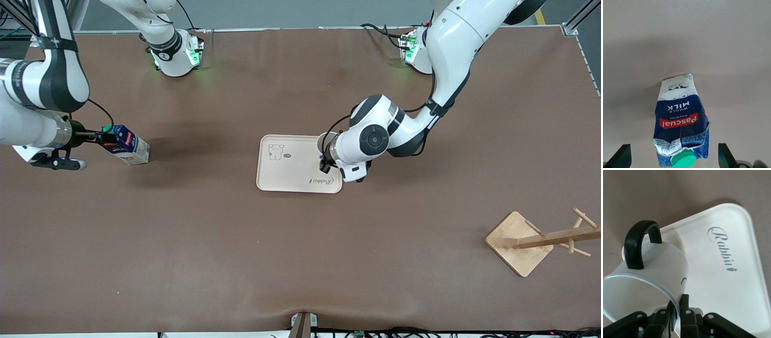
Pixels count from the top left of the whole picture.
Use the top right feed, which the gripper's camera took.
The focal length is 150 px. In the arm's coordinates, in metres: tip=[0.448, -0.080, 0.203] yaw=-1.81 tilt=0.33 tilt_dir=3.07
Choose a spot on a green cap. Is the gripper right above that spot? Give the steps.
Green cap: pixel (683, 160)
Spot straight below the gripper: (674, 133)
Error right in the image ~ 0.010 m
Error up in the image ~ -0.029 m
Image right, in the arm's axes = (cos(yaw), sin(yaw)) = (cos(-1.81), sin(-1.81)) = (-0.237, -0.972)
Image up, in the arm's axes = (-sin(yaw), cos(yaw)) = (0.972, -0.237)
Move = error right * image right + error up * image up = 0.010 * (-0.237, -0.972) + (-0.029) * (0.972, -0.237) = (-0.031, -0.003) m
New position = tip + move = (0.448, -0.080) + (-0.031, -0.003) = (0.417, -0.083) m
Distance to move = sqrt((-0.031)**2 + (-0.003)**2) = 0.031 m
Lined up (within 0.02 m)? 0.031 >= 0.02, so no
